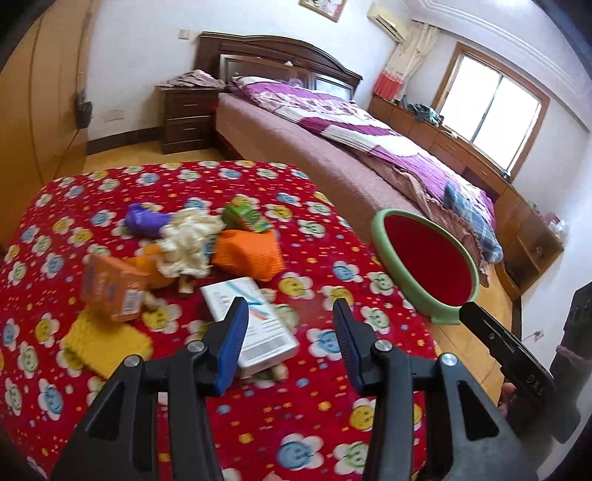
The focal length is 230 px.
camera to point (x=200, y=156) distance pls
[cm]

about 150.3 centimeters

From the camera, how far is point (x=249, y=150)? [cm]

about 122.6 centimeters

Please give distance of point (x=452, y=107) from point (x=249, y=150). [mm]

about 3165 millimeters

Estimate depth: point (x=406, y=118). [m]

about 2.512 meters

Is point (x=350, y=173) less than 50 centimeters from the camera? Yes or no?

no

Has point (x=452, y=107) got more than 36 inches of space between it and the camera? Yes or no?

yes

